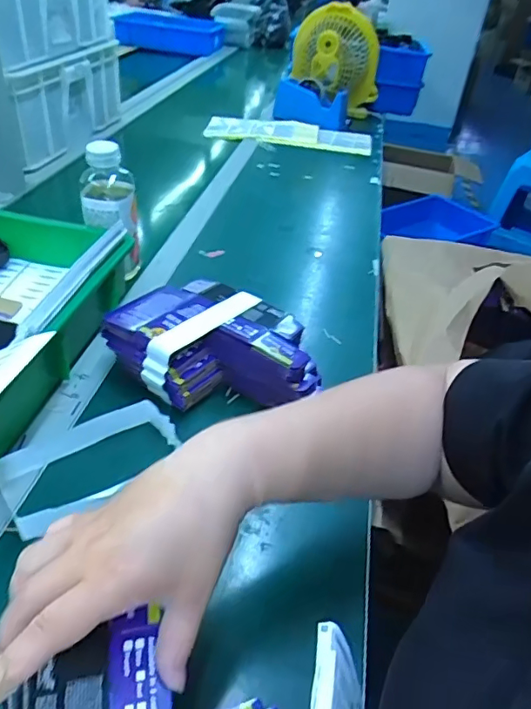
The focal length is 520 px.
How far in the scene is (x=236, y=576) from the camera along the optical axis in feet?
1.409

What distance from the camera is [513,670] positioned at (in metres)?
0.227

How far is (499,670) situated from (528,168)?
2529 millimetres

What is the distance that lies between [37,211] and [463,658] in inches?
42.89

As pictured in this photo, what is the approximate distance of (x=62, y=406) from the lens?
537 mm

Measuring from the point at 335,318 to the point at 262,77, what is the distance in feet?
6.796

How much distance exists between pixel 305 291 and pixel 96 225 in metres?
0.300

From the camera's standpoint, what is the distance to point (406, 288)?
26.17 inches

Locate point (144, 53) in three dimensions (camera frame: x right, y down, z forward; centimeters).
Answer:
(-50.0, -124.6, 216.1)

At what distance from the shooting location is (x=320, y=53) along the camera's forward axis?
1465mm

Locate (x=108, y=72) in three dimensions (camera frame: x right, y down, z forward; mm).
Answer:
(-379, -679, 1257)

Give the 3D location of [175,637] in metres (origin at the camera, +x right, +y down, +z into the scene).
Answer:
(-0.051, 0.158, 0.293)

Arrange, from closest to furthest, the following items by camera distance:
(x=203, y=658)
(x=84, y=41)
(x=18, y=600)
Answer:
(x=18, y=600) → (x=203, y=658) → (x=84, y=41)

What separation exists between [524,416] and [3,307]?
576mm

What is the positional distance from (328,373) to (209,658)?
0.372 m

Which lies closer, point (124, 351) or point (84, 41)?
point (124, 351)

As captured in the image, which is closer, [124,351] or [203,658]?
[203,658]

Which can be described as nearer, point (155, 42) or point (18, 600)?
point (18, 600)

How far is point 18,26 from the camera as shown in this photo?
3.102 ft

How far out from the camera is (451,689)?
9.60 inches

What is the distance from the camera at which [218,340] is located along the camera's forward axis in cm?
54.9

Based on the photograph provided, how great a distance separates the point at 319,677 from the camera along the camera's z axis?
0.964ft

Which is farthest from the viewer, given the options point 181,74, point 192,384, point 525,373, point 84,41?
point 181,74
